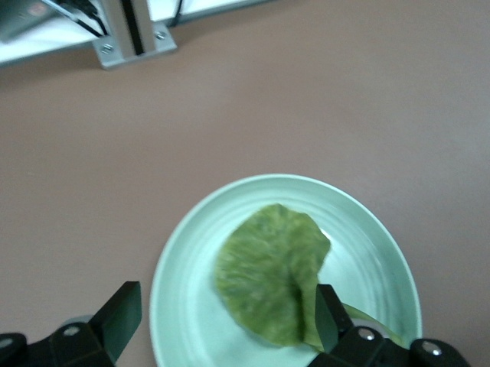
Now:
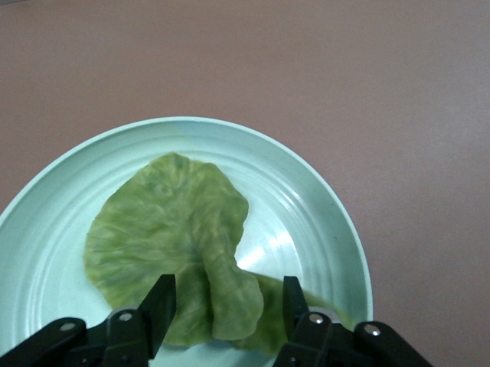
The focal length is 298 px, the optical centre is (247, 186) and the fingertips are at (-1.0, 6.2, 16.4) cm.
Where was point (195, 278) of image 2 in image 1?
[290, 299]
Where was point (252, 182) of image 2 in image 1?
[329, 225]
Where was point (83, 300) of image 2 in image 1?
[214, 302]
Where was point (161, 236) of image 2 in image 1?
[265, 264]
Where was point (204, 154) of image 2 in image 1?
[293, 201]
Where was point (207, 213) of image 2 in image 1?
[305, 253]
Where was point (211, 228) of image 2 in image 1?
[310, 265]
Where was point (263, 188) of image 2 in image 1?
[338, 230]
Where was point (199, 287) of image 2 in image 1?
[294, 305]
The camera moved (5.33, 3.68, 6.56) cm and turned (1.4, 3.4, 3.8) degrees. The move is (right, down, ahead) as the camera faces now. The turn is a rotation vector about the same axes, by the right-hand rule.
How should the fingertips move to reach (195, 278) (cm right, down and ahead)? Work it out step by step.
In image 1: (290, 299)
Lens distortion: small
Without the rotation = (290, 299) rotated by (-1.4, -3.4, -3.8) degrees = (280, 304)
Disparity in x = 280 - 195 = 85 px
Pixels from centre = 280 - 247 = 33 px
Depth = (focal length · move right - pixels from centre · move ahead) / disparity = (298 · 5.33 - 33 · 6.56) / 85 = (1588.34 - 216.48) / 85 = 1371.86 / 85 = 16.1 cm
Right of the camera = (x - centre x) · depth / focal length = (195 - 247) · 16.1 / 298 = -2.8 cm
Down from the camera = (y - centre y) · depth / focal length = (278 - 186) · 16.1 / 298 = 5.0 cm
Offset = (right, down, depth) - fingertips = (-2.8, 5.0, 16.1) - (-1.0, 6.2, 16.4) = (-1.8, -1.2, -0.3) cm
Would the fingertips close on that exact spot? maybe
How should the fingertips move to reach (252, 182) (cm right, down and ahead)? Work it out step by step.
In image 1: (329, 225)
Lens distortion: small
Without the rotation = (329, 225) rotated by (-1.4, -3.4, -3.8) degrees = (313, 227)
Disparity in x = 313 - 252 = 61 px
Pixels from centre = 313 - 247 = 66 px
Depth = (focal length · move right - pixels from centre · move ahead) / disparity = (298 · 5.33 - 66 · 6.56) / 61 = (1588.34 - 432.96) / 61 = 1155.38 / 61 = 18.9 cm
Right of the camera = (x - centre x) · depth / focal length = (252 - 247) · 18.9 / 298 = 0.3 cm
Down from the camera = (y - centre y) · depth / focal length = (182 - 186) · 18.9 / 298 = -0.3 cm
Offset = (right, down, depth) - fingertips = (0.3, -0.3, 18.9) - (-1.0, 6.2, 16.4) = (1.3, -6.5, 2.5) cm
Would the fingertips close on that exact spot? no
